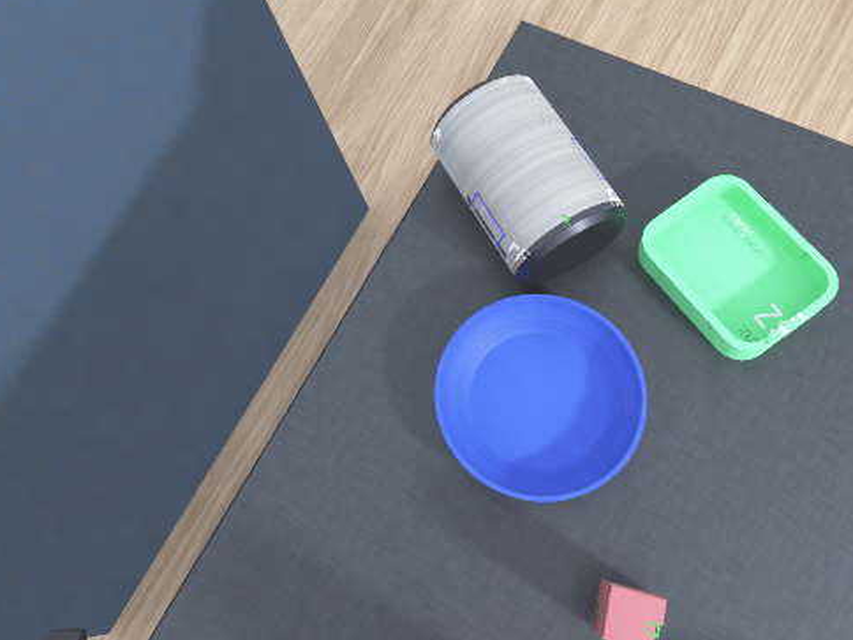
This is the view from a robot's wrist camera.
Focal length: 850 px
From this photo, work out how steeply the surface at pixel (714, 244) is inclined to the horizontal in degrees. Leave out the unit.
0
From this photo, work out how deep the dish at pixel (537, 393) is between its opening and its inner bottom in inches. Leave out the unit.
0.8
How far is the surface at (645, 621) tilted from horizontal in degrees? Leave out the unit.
0
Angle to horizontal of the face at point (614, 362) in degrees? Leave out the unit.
47
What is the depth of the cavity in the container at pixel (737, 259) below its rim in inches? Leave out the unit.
0.8
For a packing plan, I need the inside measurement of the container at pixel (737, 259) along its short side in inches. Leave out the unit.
2.5
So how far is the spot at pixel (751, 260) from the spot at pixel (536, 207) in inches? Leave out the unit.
5.6
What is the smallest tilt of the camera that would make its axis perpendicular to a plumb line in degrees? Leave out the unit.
74
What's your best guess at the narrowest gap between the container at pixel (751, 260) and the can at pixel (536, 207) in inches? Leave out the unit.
0.5
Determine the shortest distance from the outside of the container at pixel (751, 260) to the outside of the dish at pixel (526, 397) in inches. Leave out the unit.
1.6
